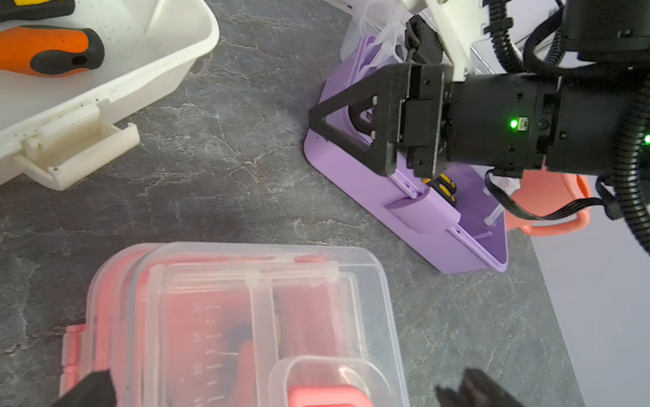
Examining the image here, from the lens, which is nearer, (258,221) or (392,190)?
(258,221)

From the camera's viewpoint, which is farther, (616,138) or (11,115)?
(11,115)

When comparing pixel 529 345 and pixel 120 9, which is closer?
pixel 120 9

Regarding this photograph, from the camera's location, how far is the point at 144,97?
0.225 meters

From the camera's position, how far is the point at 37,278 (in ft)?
0.626

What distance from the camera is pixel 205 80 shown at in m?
0.316

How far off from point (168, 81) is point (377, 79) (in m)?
0.151

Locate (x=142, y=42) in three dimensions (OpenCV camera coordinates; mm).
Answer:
(-158, -130, 278)

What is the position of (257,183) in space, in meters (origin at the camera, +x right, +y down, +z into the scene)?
(-0.065, -0.018, 0.323)

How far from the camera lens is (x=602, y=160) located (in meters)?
0.189

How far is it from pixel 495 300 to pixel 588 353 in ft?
0.769

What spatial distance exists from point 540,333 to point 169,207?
609 mm

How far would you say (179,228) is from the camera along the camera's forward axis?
0.853ft

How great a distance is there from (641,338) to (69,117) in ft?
2.617

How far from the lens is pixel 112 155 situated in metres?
0.173

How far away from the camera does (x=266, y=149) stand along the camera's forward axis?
34.1 centimetres

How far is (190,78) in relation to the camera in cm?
30.5

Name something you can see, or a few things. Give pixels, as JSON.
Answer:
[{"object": "pink toolbox", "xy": [205, 312]}]
